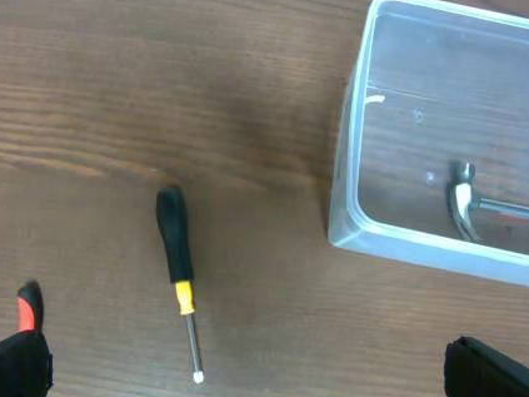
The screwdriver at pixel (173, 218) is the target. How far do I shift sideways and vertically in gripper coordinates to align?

left: 2.3 inches and down: 2.9 inches

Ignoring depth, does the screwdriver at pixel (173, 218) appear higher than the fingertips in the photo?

yes

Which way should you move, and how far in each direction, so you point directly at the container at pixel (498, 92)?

right: 9.1 inches and up: 0.4 inches

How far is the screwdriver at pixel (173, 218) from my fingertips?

9.3 inches

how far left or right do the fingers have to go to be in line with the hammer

right: 7.4 inches

